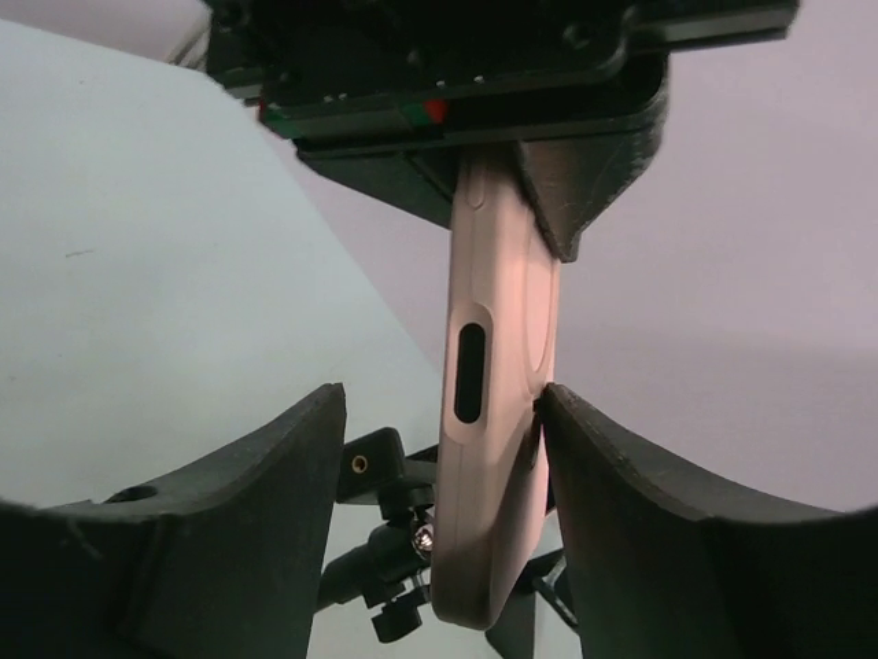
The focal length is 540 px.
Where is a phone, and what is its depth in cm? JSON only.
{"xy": [491, 470], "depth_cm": 10.4}
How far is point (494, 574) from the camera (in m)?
0.11
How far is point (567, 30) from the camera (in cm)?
6.3
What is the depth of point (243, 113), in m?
0.74
